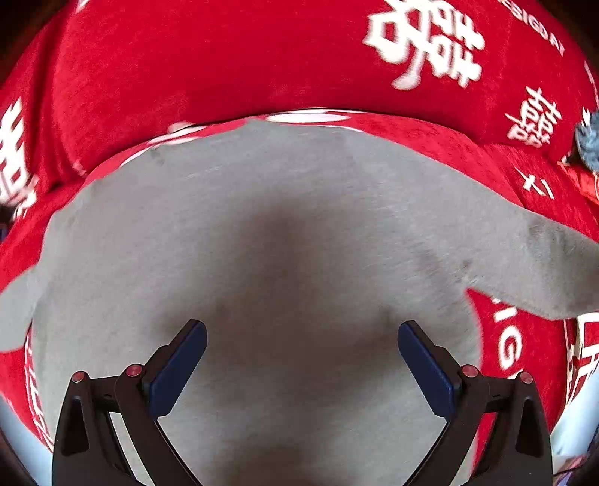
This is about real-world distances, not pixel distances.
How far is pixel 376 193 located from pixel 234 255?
0.12 meters

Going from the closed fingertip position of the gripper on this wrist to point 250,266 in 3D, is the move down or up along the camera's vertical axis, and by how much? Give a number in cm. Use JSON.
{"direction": "up", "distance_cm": 2.8}

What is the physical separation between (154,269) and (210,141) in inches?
6.49

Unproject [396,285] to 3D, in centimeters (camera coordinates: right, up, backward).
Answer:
(5.8, -1.8, -13.2)

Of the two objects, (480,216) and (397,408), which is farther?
(480,216)

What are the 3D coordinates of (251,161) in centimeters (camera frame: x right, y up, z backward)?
(-4.6, 8.6, -19.5)

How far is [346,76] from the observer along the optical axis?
213 mm

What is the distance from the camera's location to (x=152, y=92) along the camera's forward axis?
189mm

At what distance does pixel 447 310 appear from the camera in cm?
11.9

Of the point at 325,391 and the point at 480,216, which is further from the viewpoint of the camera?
the point at 480,216

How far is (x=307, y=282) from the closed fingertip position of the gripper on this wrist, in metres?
0.02

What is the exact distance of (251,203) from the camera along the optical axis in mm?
169

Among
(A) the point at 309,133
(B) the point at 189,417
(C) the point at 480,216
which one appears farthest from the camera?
(A) the point at 309,133

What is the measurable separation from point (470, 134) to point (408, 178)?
27.5 centimetres

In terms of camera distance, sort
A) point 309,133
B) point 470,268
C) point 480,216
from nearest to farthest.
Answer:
point 470,268, point 480,216, point 309,133

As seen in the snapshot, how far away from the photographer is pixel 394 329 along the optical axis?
119 millimetres

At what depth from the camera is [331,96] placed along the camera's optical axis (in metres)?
0.24

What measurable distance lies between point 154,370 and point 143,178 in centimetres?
22.2

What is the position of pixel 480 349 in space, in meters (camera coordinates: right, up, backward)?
(0.111, -0.058, -0.102)

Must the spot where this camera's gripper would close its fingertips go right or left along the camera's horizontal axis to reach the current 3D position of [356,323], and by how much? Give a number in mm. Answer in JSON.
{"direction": "right", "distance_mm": 31}

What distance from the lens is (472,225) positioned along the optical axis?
0.15 meters

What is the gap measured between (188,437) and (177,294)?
92 millimetres

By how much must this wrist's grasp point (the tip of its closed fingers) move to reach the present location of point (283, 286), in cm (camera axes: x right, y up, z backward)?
(-1.1, 1.6, -0.4)

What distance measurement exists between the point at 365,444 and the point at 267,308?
0.318 ft

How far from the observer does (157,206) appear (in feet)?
0.57

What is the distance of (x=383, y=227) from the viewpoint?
0.15 meters
